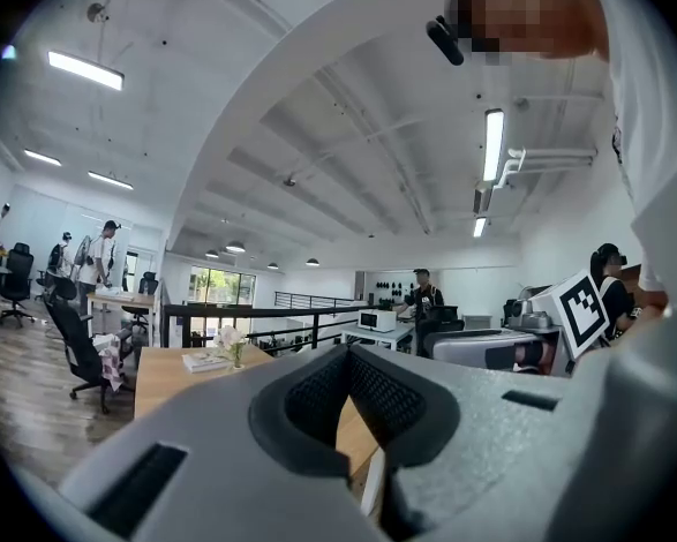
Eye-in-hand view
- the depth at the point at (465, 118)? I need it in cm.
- About 143.8 cm.
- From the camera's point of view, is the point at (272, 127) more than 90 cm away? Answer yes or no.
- yes
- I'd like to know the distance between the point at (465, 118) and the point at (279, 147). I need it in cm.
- Around 298.6 cm, point to point.
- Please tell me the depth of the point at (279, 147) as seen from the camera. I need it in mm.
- It's roughly 2675 mm from the lens.
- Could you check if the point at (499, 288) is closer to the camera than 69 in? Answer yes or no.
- no
